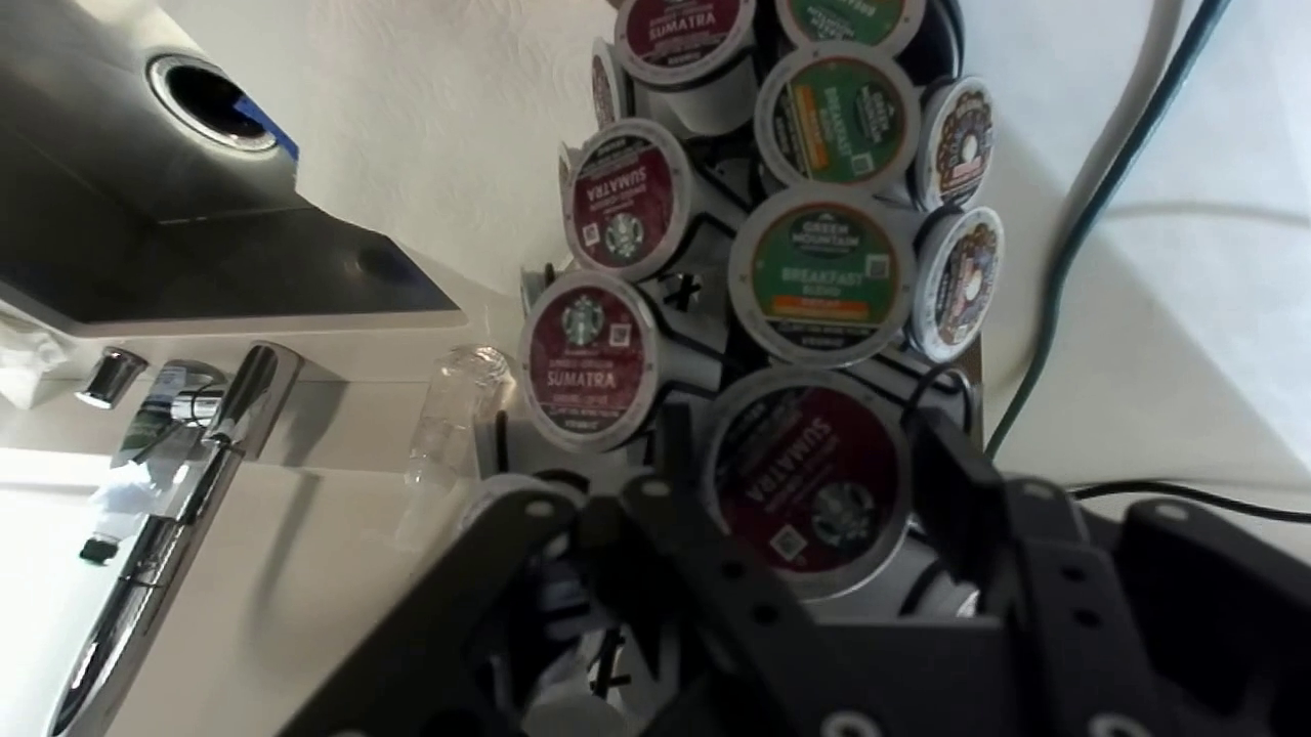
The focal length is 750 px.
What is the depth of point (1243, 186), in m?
0.35
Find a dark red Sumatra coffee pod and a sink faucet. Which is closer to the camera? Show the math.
Dark red Sumatra coffee pod: pixel (808, 476), depth ≈ 16.6 cm
Sink faucet: pixel (173, 553), depth ≈ 52.8 cm
Depths: 16.6 < 52.8
Closer: dark red Sumatra coffee pod
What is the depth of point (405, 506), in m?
0.75
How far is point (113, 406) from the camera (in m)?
0.93
